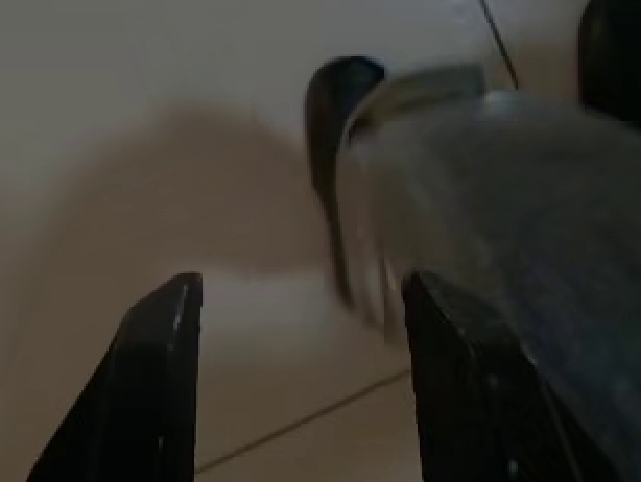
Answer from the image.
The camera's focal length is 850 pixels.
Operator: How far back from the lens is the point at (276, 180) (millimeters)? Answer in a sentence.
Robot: The depth of the point at (276, 180) is 596 mm.
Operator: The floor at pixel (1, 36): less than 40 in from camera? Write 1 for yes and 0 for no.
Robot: 1
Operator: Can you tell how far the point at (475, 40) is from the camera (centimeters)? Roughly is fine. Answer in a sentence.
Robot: The distance between the lens and the point at (475, 40) is 59 cm.
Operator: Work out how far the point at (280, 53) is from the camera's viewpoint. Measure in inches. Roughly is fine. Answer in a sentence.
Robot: The point at (280, 53) sits 23 in from the camera.
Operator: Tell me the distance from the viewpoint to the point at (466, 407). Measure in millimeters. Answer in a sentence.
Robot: Relative to the camera, the point at (466, 407) sits at a depth of 90 mm.
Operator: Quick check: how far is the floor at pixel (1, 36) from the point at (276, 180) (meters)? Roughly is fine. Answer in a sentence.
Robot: Measured in 3D, the distance from the floor at pixel (1, 36) to the point at (276, 180) is 0.21 m.
